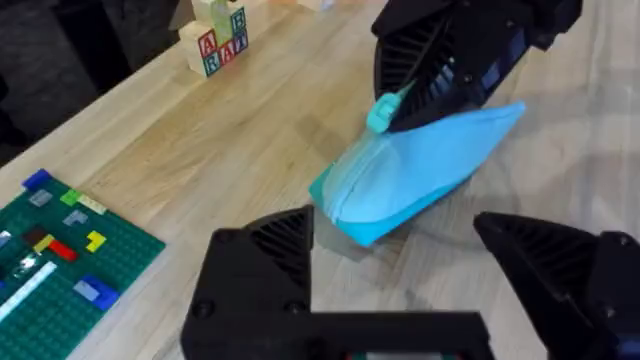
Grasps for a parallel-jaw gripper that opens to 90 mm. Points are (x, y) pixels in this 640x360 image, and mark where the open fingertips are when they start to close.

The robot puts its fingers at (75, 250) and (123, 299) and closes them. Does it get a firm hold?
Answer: No

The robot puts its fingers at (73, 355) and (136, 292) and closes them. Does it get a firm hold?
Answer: No

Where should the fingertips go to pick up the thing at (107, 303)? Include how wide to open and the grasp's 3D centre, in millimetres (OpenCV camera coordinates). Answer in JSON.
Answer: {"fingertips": [[79, 312], [118, 274]], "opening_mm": 39, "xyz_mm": [-185, 92, 310]}

